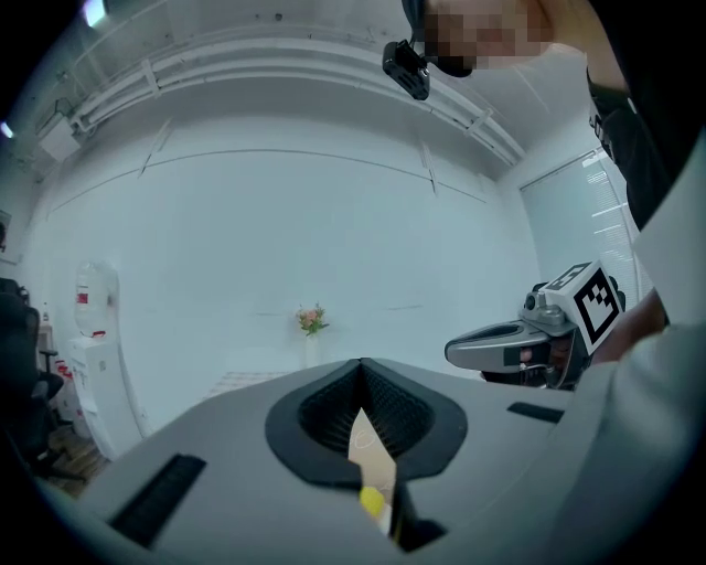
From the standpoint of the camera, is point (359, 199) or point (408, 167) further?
point (408, 167)

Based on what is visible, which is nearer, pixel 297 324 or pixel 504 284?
pixel 297 324

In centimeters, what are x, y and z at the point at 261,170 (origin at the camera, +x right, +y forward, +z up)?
(-59.1, 86.5, 70.4)

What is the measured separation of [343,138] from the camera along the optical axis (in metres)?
1.062

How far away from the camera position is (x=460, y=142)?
1579mm

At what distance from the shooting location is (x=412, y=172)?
1.190m

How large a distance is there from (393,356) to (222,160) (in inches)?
66.74

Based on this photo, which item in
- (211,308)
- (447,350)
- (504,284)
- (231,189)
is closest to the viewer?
(447,350)

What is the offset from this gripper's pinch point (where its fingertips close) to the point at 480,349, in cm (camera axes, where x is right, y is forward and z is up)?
(11.4, 2.4, -1.3)

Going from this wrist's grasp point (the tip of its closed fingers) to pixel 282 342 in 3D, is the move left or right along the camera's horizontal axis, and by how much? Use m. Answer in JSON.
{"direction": "left", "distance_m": 0.384}

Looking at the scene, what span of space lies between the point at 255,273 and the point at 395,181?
113.4 centimetres

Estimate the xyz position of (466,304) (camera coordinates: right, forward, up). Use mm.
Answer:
(869, 1165, -179)

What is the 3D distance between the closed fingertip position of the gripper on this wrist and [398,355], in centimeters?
97.5

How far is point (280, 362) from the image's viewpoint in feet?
2.566

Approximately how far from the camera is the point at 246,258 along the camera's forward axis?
797mm

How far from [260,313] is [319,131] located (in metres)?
1.354

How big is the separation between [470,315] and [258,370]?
4.922 ft

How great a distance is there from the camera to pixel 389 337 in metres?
0.958

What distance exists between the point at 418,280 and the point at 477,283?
25.01 inches

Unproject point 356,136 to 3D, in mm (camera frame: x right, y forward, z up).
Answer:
(13, 1098, 1172)

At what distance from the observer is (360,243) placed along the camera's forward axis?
98.3cm

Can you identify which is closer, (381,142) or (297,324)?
(297,324)

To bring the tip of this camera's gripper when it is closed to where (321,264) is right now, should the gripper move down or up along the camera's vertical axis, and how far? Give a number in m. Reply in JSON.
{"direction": "up", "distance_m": 0.147}

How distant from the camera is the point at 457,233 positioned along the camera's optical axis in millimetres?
1235

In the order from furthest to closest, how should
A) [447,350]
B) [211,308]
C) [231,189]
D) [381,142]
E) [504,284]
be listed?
1. [504,284]
2. [381,142]
3. [231,189]
4. [211,308]
5. [447,350]

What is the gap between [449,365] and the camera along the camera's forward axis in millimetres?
1056

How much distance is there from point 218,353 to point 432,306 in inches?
51.92
